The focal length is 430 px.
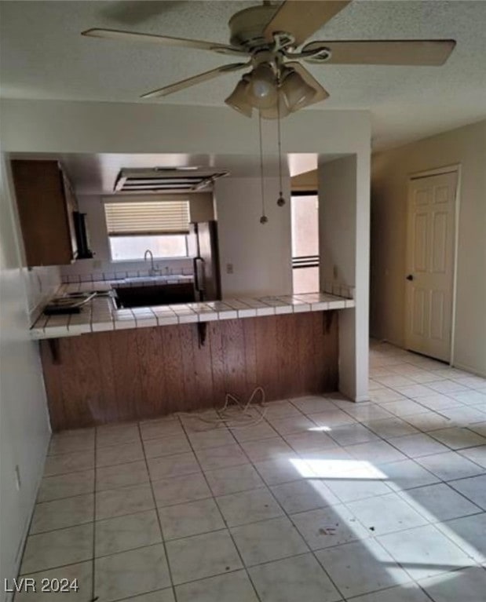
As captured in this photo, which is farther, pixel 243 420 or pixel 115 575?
pixel 243 420

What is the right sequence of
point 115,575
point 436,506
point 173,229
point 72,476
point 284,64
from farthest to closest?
1. point 173,229
2. point 72,476
3. point 436,506
4. point 115,575
5. point 284,64

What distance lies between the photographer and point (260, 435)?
3.21 m

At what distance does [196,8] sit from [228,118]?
1.42 m

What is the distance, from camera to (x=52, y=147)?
110 inches

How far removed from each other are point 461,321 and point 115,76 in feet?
12.5

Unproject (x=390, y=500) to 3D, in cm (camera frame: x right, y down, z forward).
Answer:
(81, 110, 237)

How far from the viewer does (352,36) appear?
79.0 inches

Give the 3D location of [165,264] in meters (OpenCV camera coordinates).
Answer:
(-1.16, -0.55, 6.40)

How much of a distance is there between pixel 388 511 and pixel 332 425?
1043mm

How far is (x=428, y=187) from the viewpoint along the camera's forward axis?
15.3 feet

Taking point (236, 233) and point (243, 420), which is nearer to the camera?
point (243, 420)

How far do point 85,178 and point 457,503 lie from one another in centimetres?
402

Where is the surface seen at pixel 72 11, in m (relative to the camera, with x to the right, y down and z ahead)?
(-0.66, -1.13, 1.67)

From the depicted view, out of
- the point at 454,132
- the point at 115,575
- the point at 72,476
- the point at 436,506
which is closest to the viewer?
the point at 115,575

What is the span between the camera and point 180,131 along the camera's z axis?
3.00 m

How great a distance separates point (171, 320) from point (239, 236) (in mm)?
2012

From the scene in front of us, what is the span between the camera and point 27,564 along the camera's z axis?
6.64 feet

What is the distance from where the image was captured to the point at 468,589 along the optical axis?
1.78m

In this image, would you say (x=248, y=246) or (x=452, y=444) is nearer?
(x=452, y=444)

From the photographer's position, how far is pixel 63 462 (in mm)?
2941

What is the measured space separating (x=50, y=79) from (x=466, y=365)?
14.1 feet

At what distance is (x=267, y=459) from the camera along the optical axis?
9.38 feet
